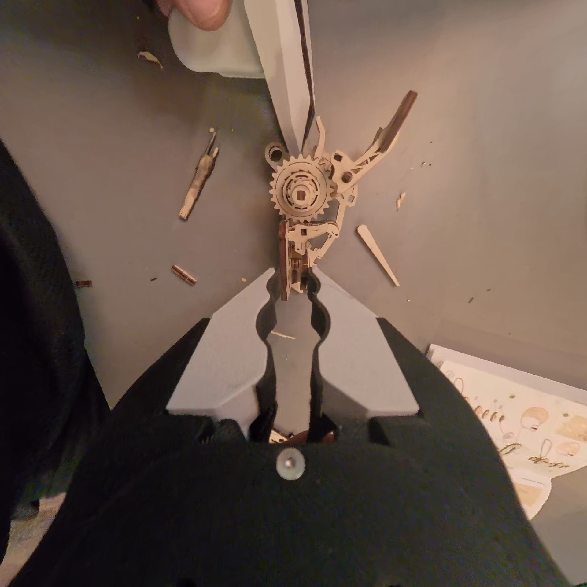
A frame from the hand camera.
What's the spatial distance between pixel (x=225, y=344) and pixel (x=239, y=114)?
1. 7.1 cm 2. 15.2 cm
2. 15.2 cm
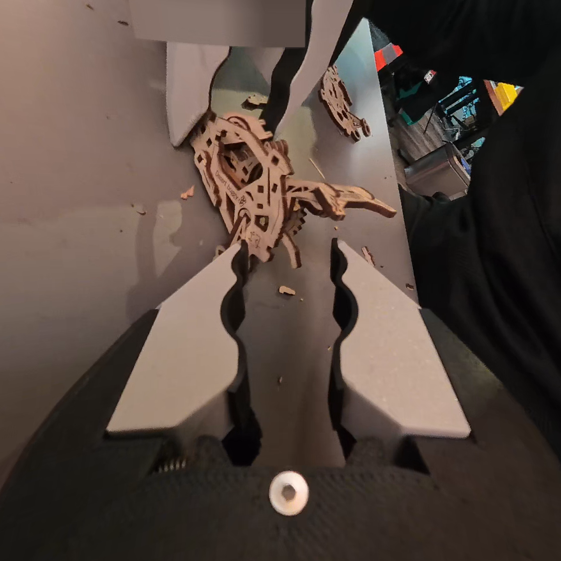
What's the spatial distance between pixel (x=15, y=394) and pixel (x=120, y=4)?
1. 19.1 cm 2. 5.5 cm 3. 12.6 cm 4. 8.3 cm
1. 19.1 cm
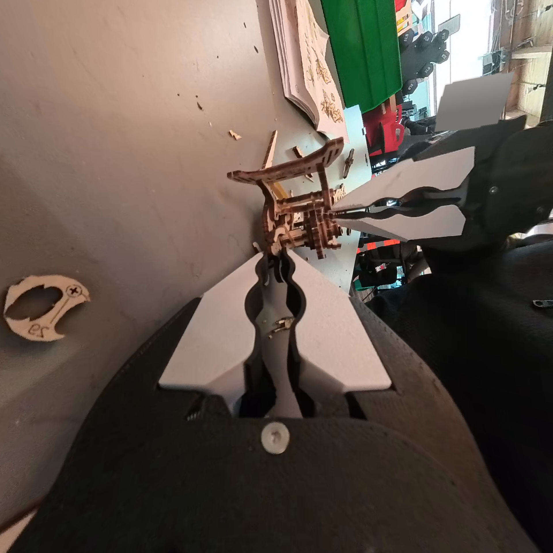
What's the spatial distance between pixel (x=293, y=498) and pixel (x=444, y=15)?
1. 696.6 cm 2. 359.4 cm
1. 696.6 cm
